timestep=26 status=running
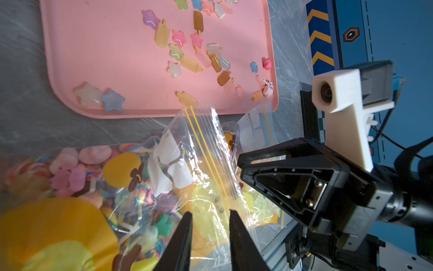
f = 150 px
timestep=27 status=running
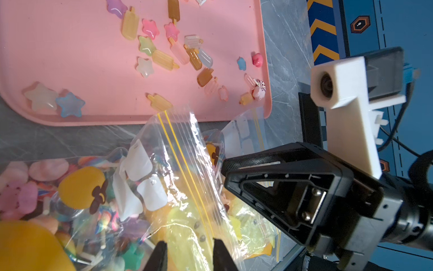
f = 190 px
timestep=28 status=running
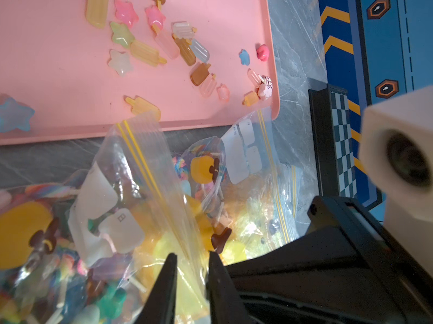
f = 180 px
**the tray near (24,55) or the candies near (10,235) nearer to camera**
The candies

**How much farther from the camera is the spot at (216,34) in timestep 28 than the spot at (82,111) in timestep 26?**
4.0 inches

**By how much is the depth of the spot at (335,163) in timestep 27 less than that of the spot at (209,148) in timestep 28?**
1.1 inches

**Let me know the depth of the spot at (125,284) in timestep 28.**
About 4.7 inches

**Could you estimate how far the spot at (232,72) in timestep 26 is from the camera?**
About 11.1 inches

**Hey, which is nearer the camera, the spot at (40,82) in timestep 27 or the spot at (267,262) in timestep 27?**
The spot at (40,82) in timestep 27

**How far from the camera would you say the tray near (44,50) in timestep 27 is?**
About 5.5 inches

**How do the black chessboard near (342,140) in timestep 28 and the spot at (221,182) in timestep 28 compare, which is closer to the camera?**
The spot at (221,182) in timestep 28

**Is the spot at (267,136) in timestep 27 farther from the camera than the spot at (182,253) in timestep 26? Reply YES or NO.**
YES

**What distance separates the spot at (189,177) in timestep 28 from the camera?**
About 6.6 inches

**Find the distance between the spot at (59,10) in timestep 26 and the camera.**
About 5.5 inches

